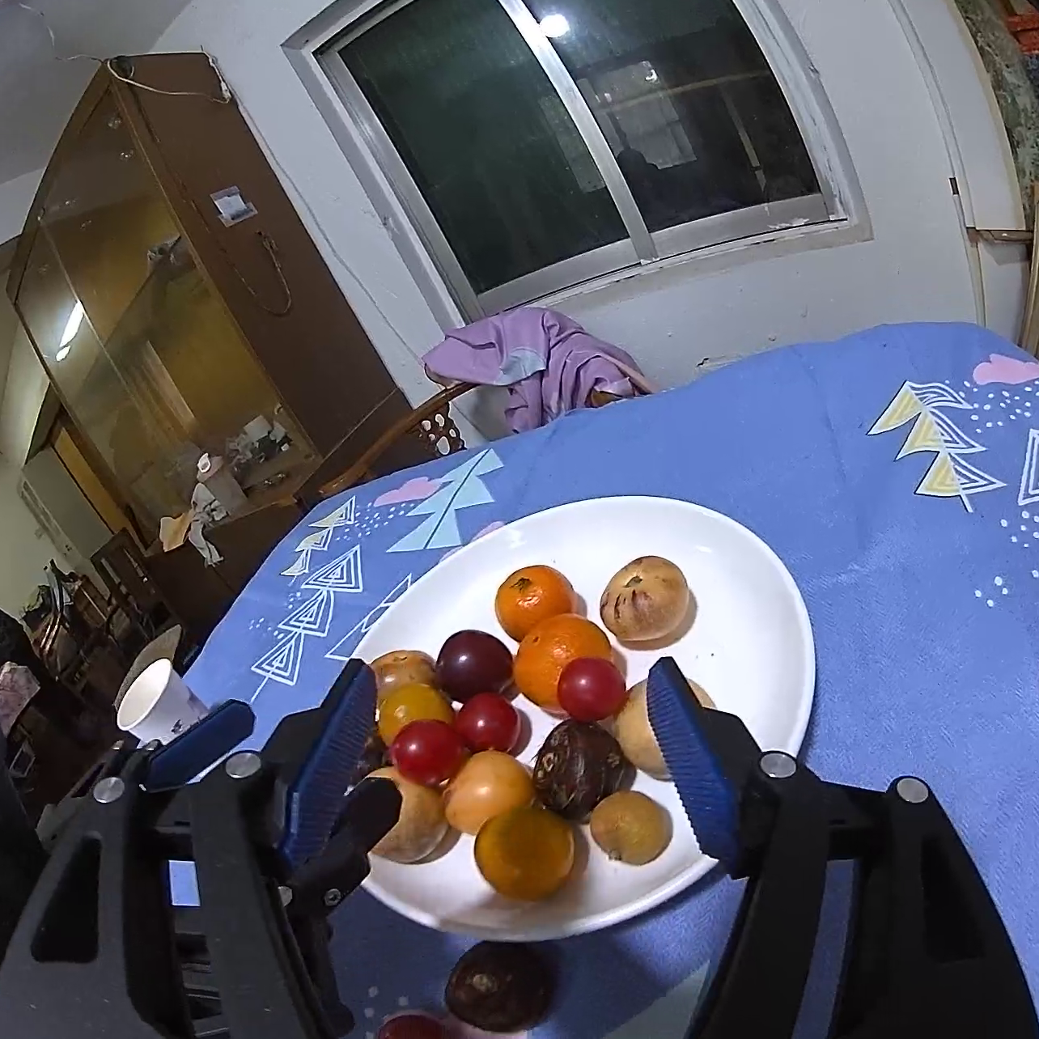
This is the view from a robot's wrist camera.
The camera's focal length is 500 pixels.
Question: the red cherry tomato at (593, 693), width
Answer: around 2.7 centimeters

Question: What's the depth to the paper cup?
Answer: around 28.4 centimeters

Question: depth of the red cherry tomato at (593, 693)
Answer: around 18.5 centimeters

Question: If I drew a straight line from the red cherry tomato at (593, 693) to the paper cup at (157, 708), how long would it be?
Answer: around 31.7 centimeters

